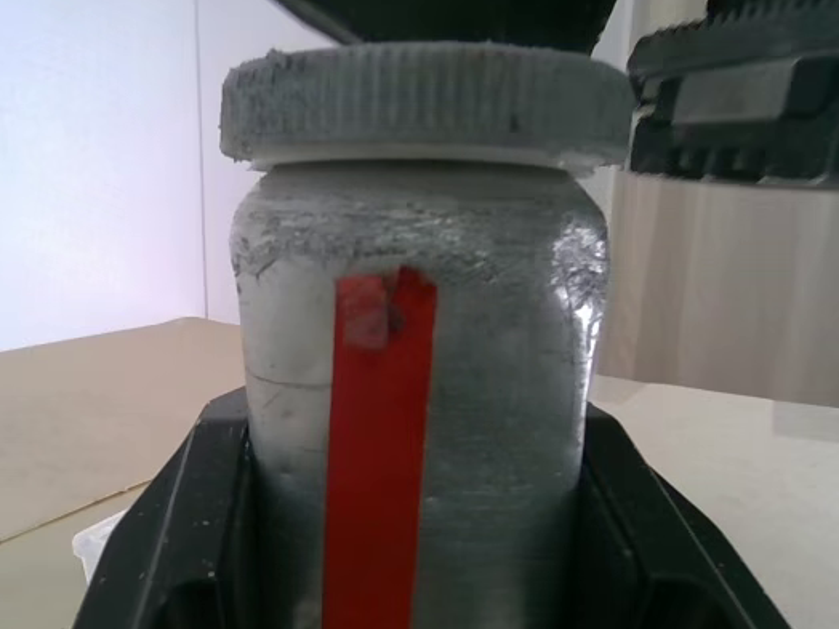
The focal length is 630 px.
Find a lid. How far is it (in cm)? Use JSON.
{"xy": [421, 103], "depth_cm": 5.7}
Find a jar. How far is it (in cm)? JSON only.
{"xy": [418, 442], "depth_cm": 6.2}
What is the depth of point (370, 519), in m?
0.063
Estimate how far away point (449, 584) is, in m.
0.066
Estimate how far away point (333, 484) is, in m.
0.062
